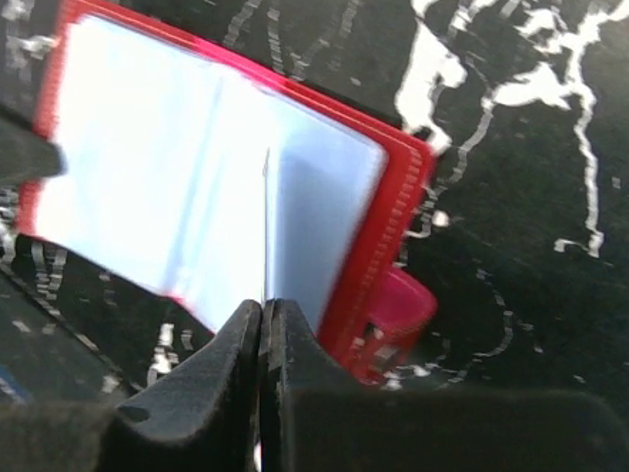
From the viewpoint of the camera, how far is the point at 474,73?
16.0 cm

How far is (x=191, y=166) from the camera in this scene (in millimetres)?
208

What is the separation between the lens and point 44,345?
0.310 metres

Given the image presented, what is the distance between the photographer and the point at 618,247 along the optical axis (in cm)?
14.9

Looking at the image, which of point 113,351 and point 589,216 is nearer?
point 589,216

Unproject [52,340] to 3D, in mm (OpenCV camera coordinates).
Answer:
(-146, 58, 304)

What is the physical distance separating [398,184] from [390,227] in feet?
0.045

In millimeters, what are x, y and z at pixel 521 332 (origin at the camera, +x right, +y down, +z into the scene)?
(61, 29, 167)

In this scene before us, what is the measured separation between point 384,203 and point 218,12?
94mm

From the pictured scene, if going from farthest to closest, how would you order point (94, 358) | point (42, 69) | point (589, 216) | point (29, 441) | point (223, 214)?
point (94, 358)
point (42, 69)
point (223, 214)
point (589, 216)
point (29, 441)

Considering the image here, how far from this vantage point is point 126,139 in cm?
21.5

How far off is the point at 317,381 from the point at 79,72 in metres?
0.178

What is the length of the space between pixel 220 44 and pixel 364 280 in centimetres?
10.0

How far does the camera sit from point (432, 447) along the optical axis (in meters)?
0.032

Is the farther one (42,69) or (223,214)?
(42,69)

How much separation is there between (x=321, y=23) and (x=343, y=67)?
0.053 ft

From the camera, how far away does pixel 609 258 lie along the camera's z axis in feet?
0.495

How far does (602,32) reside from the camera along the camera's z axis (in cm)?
14.3

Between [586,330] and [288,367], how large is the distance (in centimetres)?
10.2

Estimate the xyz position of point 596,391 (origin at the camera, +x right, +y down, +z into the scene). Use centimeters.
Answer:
(7.9, 4.4, 15.9)

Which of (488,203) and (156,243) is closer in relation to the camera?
(488,203)

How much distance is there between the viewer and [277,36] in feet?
0.628

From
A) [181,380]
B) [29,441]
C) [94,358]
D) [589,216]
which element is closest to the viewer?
[29,441]
